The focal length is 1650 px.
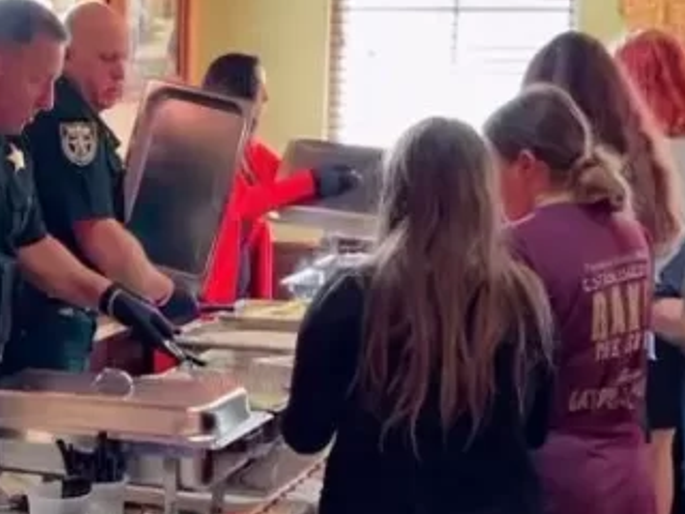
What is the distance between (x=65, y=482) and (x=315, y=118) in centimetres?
344

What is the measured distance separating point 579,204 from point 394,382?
0.56m

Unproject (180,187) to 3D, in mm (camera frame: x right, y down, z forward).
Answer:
(-360, -155, 3660)

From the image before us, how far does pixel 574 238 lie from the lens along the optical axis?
250cm

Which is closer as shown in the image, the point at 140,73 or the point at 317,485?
the point at 317,485

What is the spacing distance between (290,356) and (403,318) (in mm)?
1088

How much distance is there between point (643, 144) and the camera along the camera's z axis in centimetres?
298

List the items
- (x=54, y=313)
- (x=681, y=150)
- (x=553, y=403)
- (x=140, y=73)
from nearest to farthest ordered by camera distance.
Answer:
(x=553, y=403), (x=54, y=313), (x=681, y=150), (x=140, y=73)

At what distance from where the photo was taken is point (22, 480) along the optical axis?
248cm

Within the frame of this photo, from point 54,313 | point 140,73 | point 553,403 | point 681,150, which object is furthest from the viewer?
point 140,73

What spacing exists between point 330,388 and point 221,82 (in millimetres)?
2094

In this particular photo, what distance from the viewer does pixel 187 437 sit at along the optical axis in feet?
7.63

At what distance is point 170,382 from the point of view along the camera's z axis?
2475 millimetres

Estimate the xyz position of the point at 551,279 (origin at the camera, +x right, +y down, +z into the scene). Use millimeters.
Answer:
(300, 34, 2476)

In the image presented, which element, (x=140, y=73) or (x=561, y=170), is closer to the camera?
(x=561, y=170)

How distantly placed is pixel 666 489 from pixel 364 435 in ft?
3.40

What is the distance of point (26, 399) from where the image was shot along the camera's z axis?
239 centimetres

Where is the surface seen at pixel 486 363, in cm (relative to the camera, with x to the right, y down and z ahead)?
(18, 13, 213)

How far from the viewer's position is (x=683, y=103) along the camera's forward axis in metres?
3.60

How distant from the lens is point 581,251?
98.5 inches

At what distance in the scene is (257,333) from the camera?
3461 mm

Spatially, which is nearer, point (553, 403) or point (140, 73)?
point (553, 403)

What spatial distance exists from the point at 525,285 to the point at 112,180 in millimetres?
1324
